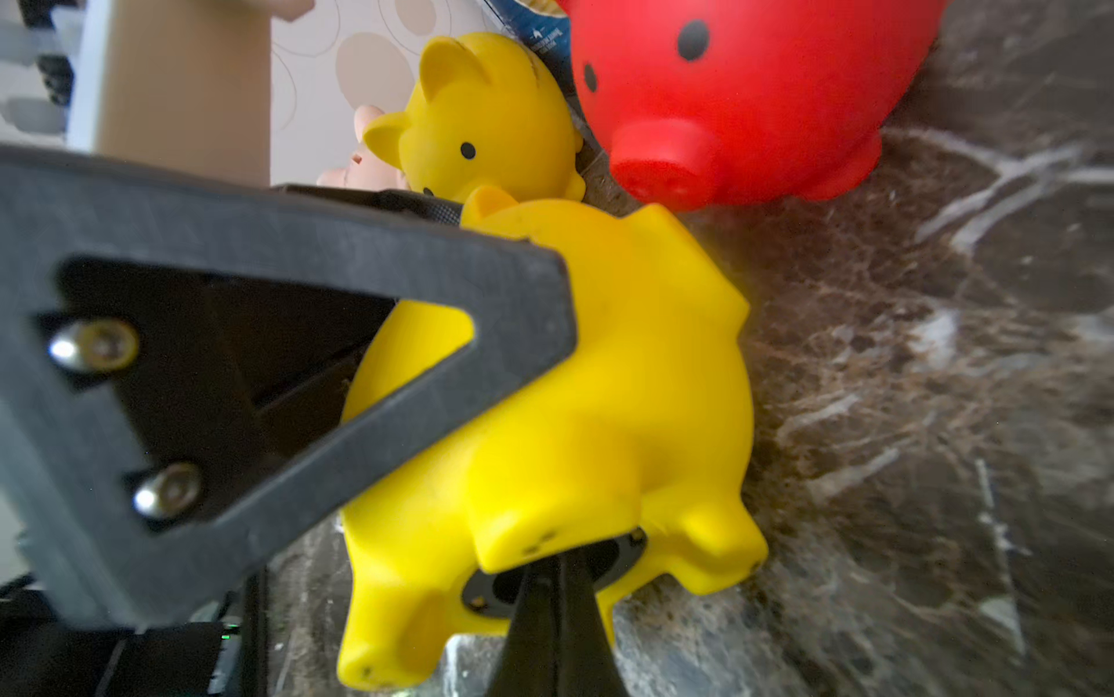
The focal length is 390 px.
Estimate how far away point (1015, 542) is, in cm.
8.1
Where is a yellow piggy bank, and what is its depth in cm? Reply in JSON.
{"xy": [485, 126], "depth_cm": 19.2}
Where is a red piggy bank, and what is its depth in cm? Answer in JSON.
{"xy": [740, 97], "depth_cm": 9.6}
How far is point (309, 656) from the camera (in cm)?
26.2
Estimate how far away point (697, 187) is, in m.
0.12
